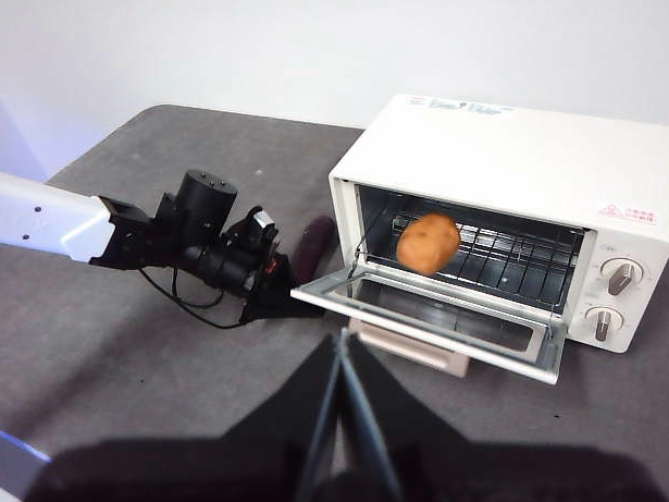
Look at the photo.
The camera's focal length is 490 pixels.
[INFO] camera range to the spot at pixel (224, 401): 610 mm.
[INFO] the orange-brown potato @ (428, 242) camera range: 567 mm.
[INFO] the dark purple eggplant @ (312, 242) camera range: 746 mm.
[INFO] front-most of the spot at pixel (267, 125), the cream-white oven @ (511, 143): The cream-white oven @ (511, 143).
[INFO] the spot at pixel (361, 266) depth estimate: 682 mm.
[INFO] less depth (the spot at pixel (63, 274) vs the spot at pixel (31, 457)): The spot at pixel (31, 457).
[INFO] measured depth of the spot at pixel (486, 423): 551 mm.
